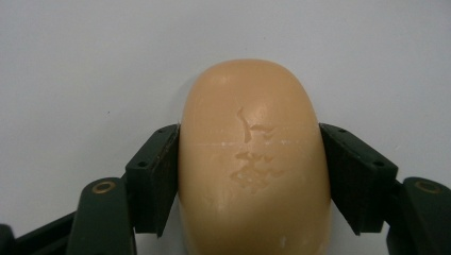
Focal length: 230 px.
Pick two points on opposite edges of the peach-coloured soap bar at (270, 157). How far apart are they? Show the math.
Actual size ≈ 5.1 cm
Opposite edges: (179, 157), (324, 157)
Apparent size = 324 - 179 = 145 px
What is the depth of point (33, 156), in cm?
10.9
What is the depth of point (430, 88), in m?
0.12
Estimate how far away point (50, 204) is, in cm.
10.1
